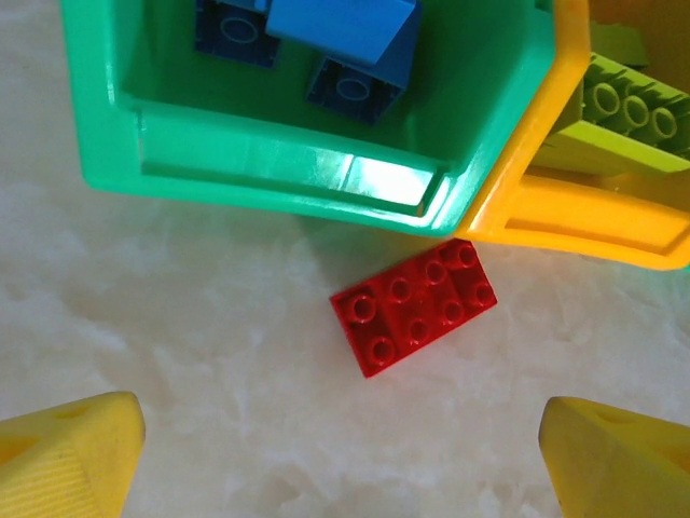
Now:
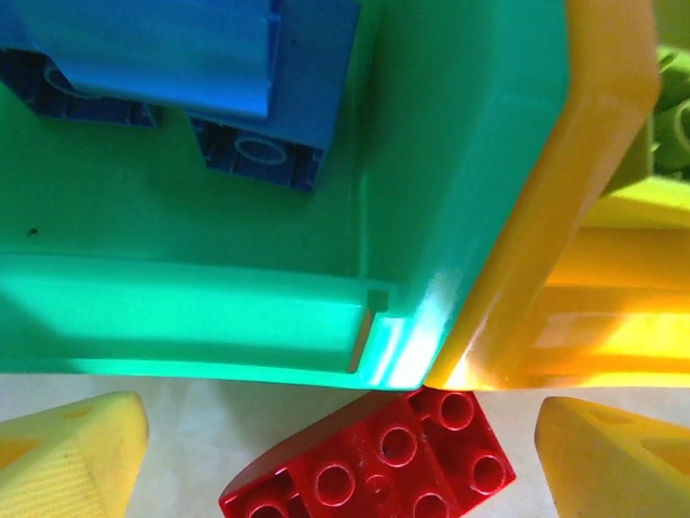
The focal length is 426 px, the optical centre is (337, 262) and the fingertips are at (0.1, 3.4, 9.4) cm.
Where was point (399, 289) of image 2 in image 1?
[456, 162]
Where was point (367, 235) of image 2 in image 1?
[415, 148]
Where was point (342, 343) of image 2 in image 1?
[415, 199]
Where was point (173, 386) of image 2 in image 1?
[282, 243]
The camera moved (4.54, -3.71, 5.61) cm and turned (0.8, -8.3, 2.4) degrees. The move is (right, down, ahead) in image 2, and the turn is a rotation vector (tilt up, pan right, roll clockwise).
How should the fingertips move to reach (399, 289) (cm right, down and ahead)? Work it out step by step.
Same point in image 1: (456, 162)
Lens distortion: small
Without the rotation = (456, 162) rotated by (-0.8, 8.3, -2.4) degrees = (521, 157)
Shift in y = 157 − 289 = -132 px
Pixels from centre = 157 − 262 = -105 px
Depth = (focal length × move down − pixels from centre × move ahead) ÷ shift = (426 × (-3.71) − (-105) × 5.61) ÷ (-132) = (-1580.46 − (-589.05)) ÷ (-132) = -991.41 ÷ (-132) = 7.5 cm
Right of the camera = (x − centre x) × depth ÷ focal length = (399 − 337) × 7.5 ÷ 426 = 1.1 cm
Down from the camera = (y − centre y) × depth ÷ focal length = (289 − 262) × 7.5 ÷ 426 = 0.5 cm
From the fingertips = (right, down, depth) − fingertips = (1.1, 0.5, 7.5) − (0.1, 3.4, 9.4) = (1.0, -2.9, -1.9) cm
Would the fingertips close on that exact spot? no
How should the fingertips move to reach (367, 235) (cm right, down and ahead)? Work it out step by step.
Same point in image 1: (415, 148)
Lens distortion: small
Without the rotation = (415, 148) rotated by (-0.8, 8.3, -2.4) degrees = (476, 146)
Shift in x = 476 − 367 = 109 px
Pixels from centre = 476 − 337 = 139 px
Depth = (focal length × move right − pixels from centre × move ahead) ÷ shift = (426 × 4.54 − 139 × 5.61) ÷ 109 = (1934.04 − 779.79) ÷ 109 = 1154.25 ÷ 109 = 10.6 cm
Right of the camera = (x − centre x) × depth ÷ focal length = (367 − 337) × 10.6 ÷ 426 = 0.7 cm
Down from the camera = (y − centre y) × depth ÷ focal length = (235 − 262) × 10.6 ÷ 426 = -0.7 cm
From the fingertips = (right, down, depth) − fingertips = (0.7, -0.7, 10.6) − (0.1, 3.4, 9.4) = (0.6, -4.1, 1.2) cm
Would the fingertips close on that exact spot? no
